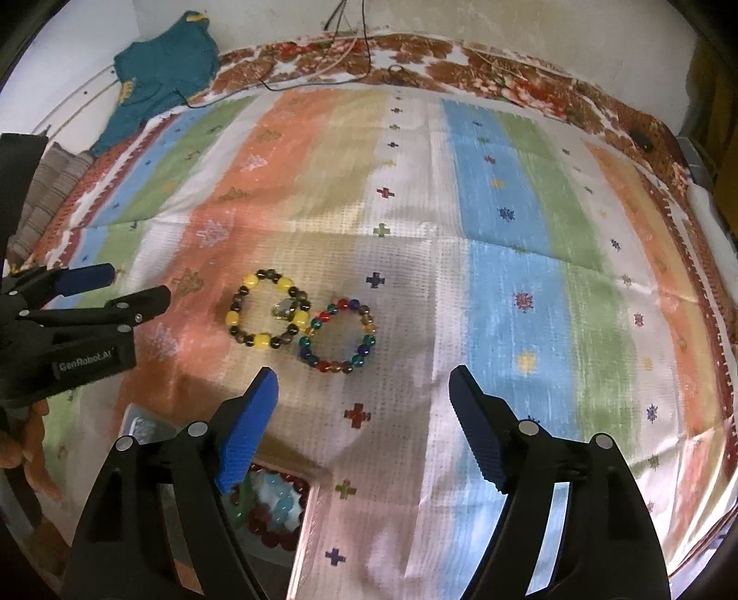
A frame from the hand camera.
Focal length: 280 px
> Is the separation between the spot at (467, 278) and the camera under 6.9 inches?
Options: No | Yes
No
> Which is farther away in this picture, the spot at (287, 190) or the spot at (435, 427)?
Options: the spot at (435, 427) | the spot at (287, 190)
the spot at (287, 190)
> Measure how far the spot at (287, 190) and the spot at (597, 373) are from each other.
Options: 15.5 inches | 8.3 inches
15.5 inches
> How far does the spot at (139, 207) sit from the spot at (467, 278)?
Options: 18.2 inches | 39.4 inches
18.2 inches
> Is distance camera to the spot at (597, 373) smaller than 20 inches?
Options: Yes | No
Yes
